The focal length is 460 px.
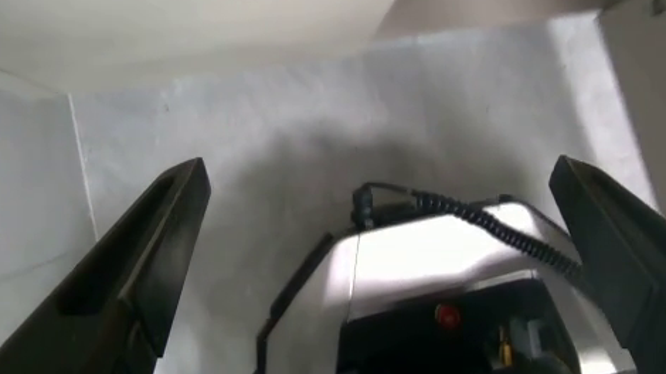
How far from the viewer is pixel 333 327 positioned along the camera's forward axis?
20.75 inches

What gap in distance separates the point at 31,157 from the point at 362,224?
0.414m

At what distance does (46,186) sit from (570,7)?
2.516ft

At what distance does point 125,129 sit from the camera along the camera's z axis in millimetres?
699

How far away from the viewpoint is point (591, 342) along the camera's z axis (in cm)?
57.0

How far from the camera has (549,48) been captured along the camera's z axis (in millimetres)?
772

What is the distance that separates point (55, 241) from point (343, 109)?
1.453 feet

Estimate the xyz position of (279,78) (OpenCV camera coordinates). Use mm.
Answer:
(-83, -169, 726)

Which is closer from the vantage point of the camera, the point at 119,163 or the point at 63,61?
the point at 63,61

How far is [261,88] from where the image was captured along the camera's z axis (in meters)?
0.722

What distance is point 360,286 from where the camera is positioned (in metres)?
0.533

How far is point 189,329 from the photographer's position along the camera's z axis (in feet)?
2.385

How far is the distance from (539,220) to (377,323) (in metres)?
0.236

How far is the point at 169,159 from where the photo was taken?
704 mm

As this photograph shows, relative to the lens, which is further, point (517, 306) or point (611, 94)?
point (611, 94)

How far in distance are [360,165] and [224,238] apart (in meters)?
0.244

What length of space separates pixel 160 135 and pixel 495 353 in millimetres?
560

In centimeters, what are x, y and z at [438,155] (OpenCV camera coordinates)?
(17.4, -5.2, 76.1)

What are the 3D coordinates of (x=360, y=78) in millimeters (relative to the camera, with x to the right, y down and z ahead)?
(44, -173, 739)

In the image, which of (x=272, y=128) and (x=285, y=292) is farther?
(x=272, y=128)

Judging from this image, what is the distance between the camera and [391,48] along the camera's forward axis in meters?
0.745
